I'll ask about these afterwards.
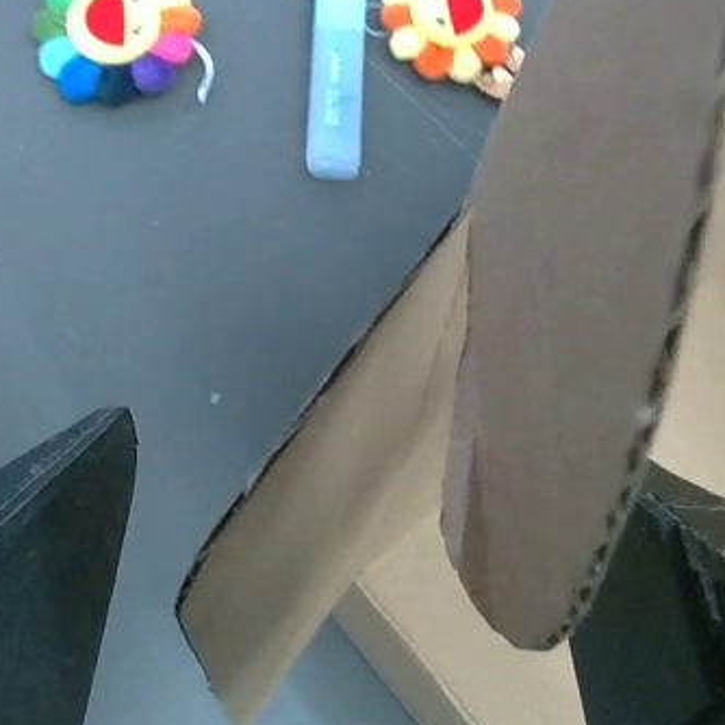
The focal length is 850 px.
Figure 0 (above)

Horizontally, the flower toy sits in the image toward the left.
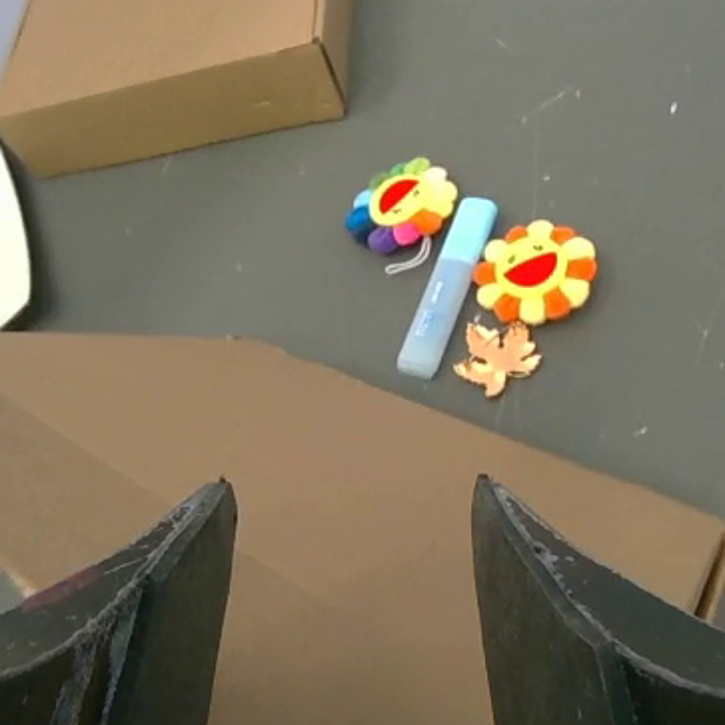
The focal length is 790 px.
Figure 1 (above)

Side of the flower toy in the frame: right.
